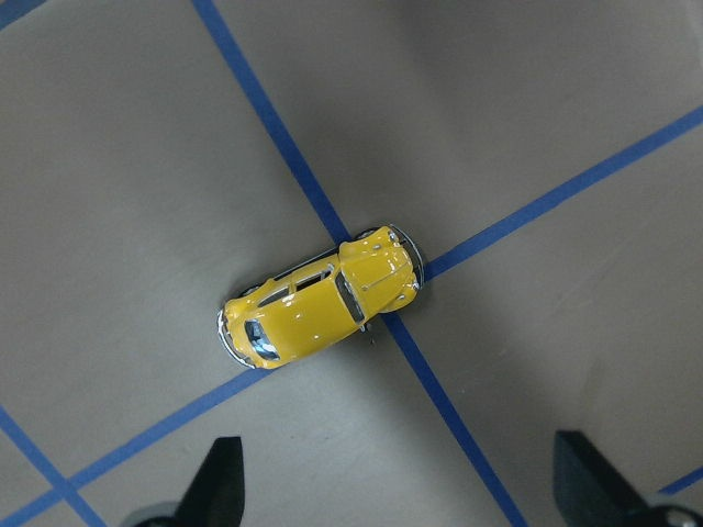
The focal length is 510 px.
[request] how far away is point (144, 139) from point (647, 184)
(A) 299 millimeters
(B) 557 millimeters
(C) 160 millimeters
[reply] A
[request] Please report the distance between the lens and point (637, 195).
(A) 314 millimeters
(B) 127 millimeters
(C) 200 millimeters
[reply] A
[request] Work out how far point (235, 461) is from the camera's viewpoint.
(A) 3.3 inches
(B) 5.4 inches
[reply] B
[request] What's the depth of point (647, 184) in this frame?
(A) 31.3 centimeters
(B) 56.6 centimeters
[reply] A
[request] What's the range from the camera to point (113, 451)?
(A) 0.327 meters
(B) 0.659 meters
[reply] A
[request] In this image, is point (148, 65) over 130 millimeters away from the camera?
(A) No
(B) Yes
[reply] B
